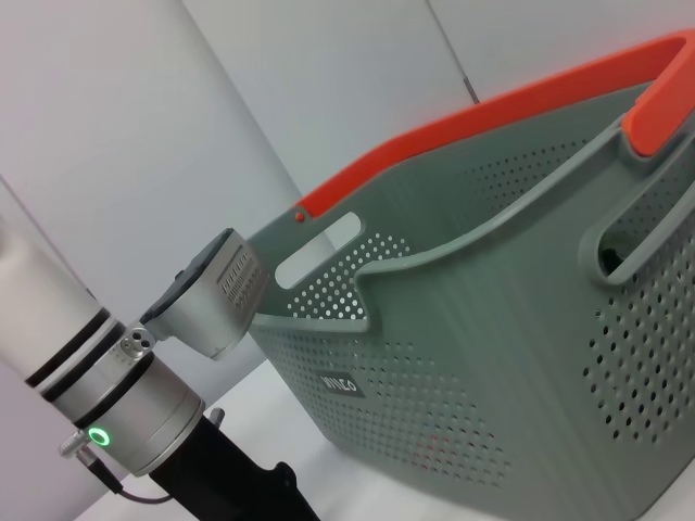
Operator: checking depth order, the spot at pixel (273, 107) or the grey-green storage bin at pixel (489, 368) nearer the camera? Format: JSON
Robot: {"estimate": "grey-green storage bin at pixel (489, 368)"}
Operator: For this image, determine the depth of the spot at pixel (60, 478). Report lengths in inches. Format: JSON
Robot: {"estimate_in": 31.2}
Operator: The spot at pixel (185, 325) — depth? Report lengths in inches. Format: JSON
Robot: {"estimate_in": 14.9}
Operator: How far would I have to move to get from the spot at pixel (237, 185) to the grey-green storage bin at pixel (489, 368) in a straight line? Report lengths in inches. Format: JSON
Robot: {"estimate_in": 24.2}
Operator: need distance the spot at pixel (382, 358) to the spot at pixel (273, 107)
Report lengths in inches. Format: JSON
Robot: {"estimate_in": 19.6}
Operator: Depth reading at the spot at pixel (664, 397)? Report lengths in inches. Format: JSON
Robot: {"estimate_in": 13.7}
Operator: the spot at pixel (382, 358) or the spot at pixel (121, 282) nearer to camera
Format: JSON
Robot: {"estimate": "spot at pixel (382, 358)"}
